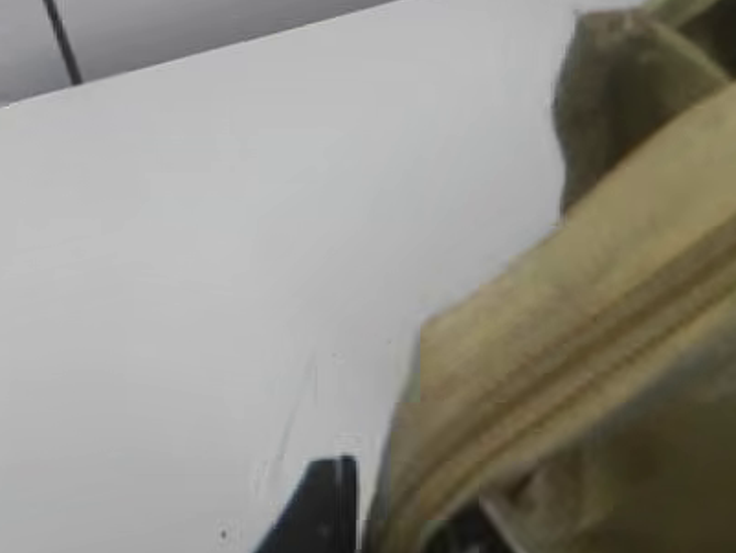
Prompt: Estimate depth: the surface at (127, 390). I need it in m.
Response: 0.319 metres

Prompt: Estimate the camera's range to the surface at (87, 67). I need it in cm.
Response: 45.5 centimetres

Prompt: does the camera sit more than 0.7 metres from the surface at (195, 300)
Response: Nope

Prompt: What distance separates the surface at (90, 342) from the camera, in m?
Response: 0.334 metres

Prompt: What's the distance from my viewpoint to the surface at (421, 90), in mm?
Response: 422 millimetres

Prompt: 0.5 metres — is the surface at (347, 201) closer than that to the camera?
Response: Yep

